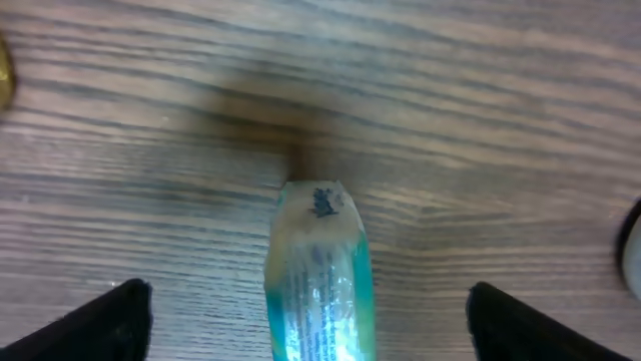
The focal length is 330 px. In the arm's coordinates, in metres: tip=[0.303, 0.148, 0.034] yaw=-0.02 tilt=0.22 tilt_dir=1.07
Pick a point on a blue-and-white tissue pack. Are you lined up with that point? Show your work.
Blue-and-white tissue pack: pixel (318, 285)
Where the gripper would land: (317, 298)
Offset right in the picture ≈ -0.001 m
Offset up in the picture ≈ 0.012 m
Picture right, in the arm's axes = (cos(yaw), sin(yaw)) = (cos(-0.02), sin(-0.02)) = (1.000, -0.020)
Picture up, in the arm's axes = (-sin(yaw), cos(yaw)) = (0.020, 1.000)
Move = offset right × picture right + offset up × picture up = -0.001 × (1.000, -0.020) + 0.012 × (0.020, 1.000) = (-0.001, 0.012) m
Target = tip + move = (0.303, 0.148) + (-0.001, 0.012) = (0.302, 0.160) m
Length of the move = √((-0.001)² + 0.012²) = 0.012 m
Lined up (within 0.02 m)? 0.012 < 0.02, so yes
